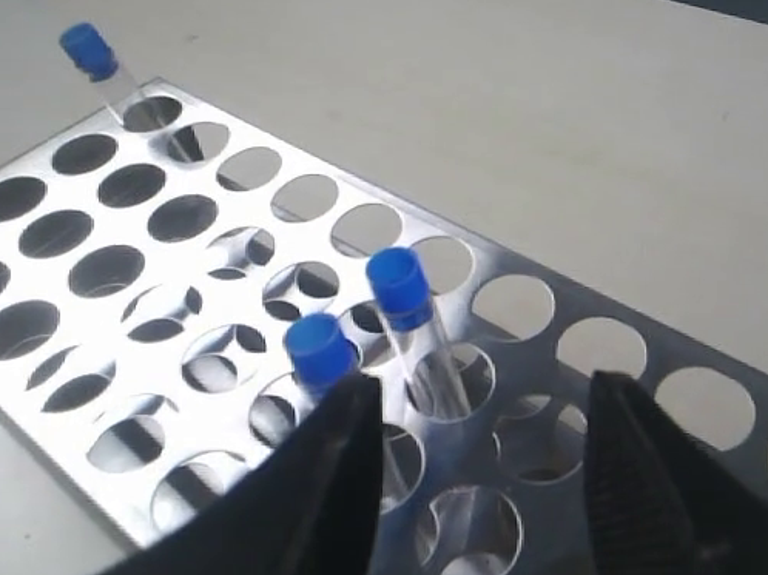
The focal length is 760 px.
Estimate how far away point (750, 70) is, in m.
0.425
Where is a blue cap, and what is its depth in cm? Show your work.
Position in the image: (82, 40)
Endpoints: (74, 63), (103, 40)
Size in pixels = sqrt((103 - 74)^2 + (63 - 40)^2) = 37 px
Actual size ≈ 1.1 cm
Depth = focal length * actual size / size in pixels = 760 * 1.1 / 37 = 22.6 cm
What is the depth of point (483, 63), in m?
0.444
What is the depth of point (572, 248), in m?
0.335
